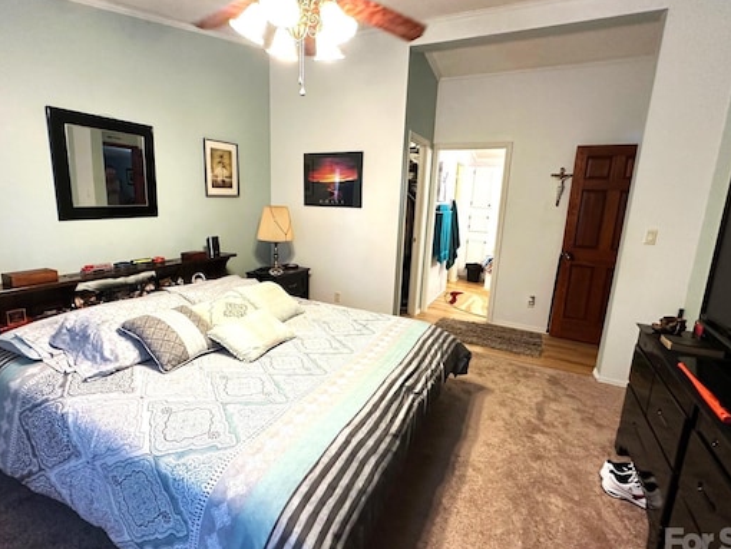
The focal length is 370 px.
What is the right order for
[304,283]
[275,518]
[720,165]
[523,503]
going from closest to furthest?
[275,518] < [523,503] < [720,165] < [304,283]

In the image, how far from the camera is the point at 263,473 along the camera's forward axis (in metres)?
1.14

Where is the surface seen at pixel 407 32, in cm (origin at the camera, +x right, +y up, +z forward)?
(21, 123, 188)

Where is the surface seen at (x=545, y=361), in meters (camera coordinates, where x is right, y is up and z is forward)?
(1.61, -0.78, 3.43)

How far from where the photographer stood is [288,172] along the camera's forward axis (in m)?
3.84

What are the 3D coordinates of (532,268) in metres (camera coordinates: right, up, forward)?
(1.83, 0.07, 4.17)

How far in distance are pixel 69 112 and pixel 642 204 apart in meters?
3.89

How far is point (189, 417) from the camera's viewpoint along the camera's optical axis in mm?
1400

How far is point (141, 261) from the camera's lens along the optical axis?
2.66m

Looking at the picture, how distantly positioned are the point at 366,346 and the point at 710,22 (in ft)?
9.65

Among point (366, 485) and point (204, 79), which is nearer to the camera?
point (366, 485)

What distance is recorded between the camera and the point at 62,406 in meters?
1.46

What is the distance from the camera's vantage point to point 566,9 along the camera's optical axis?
2.65 meters

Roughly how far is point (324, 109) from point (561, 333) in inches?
132

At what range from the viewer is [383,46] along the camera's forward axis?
325 centimetres

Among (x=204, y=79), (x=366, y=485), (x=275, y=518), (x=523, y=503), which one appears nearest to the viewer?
(x=275, y=518)

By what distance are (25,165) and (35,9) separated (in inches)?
35.6

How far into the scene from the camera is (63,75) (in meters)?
2.24

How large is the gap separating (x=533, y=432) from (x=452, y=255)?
355 centimetres

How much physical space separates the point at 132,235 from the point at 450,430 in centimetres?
261

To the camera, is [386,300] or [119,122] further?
[386,300]

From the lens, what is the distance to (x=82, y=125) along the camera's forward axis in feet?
7.70

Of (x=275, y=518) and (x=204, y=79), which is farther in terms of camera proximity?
(x=204, y=79)
